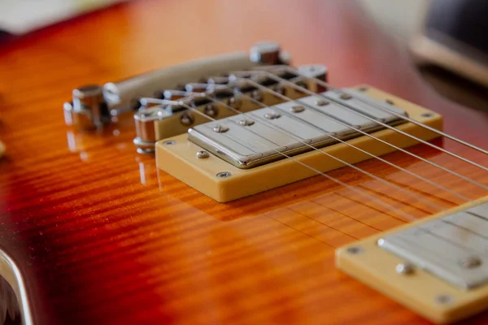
### Distance of the chrome pickup cover at 292,127 from the lens?
[A] 76 centimeters
[B] 159 centimeters
[C] 17 centimeters
[D] 36 centimeters
[D] 36 centimeters

### I need the length of the chrome pickup cover at 292,127.
[A] 3 centimeters
[B] 4 centimeters
[C] 7 centimeters
[C] 7 centimeters

### Tell me the distance from the viewpoint to the humbucker pickup at 293,137.
[A] 36 centimeters
[B] 51 centimeters
[A] 36 centimeters

